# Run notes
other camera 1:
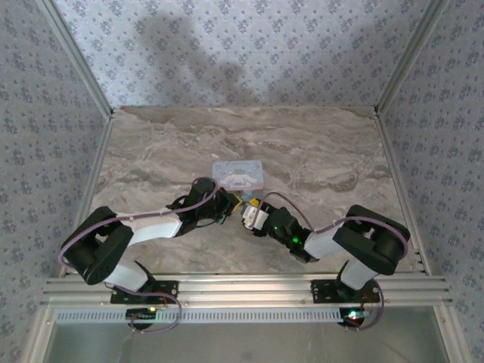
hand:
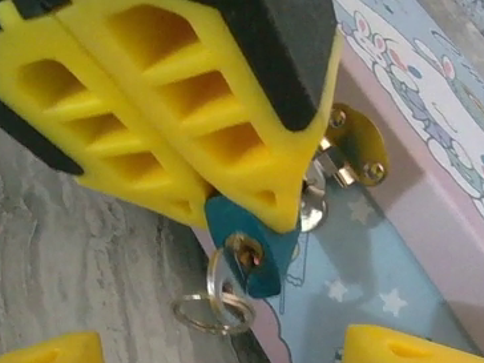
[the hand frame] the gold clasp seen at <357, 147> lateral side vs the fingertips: Right
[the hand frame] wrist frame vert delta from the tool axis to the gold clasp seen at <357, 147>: Up: 0.8 in
